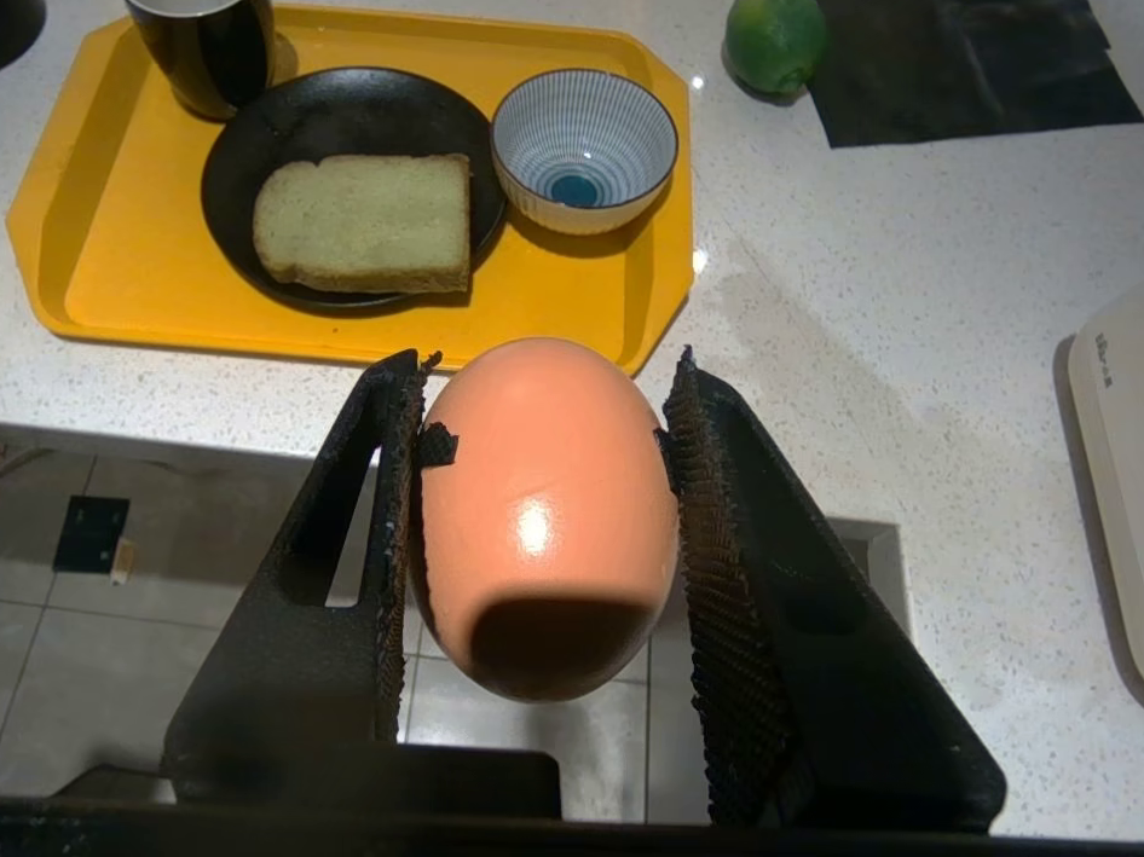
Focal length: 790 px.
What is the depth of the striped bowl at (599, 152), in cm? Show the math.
Actual size: about 11.3 cm
Endpoints: (494, 152), (676, 152)
Size in the image = 676 - 494 = 182 px
Distance from the camera = focal length * actual size / size in the image = 790 * 11.3 / 182 = 49.0 cm
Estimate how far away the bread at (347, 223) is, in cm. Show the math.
Actual size: about 13.5 cm
Endpoints: (253, 223), (468, 223)
Size in the image = 468 - 253 = 215 px
Distance from the camera = focal length * actual size / size in the image = 790 * 13.5 / 215 = 49.6 cm
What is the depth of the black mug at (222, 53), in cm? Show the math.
Actual size: about 7.9 cm
Endpoints: (150, 53), (275, 53)
Size in the image = 275 - 150 = 125 px
Distance from the camera = focal length * actual size / size in the image = 790 * 7.9 / 125 = 49.9 cm
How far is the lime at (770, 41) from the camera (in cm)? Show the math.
Actual size: about 6.7 cm
Endpoints: (726, 41), (825, 41)
Size in the image = 825 - 726 = 99 px
Distance from the camera = focal length * actual size / size in the image = 790 * 6.7 / 99 = 53.5 cm
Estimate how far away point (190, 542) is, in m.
1.291
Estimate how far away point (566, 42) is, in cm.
59.3
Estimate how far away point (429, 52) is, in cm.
59.2
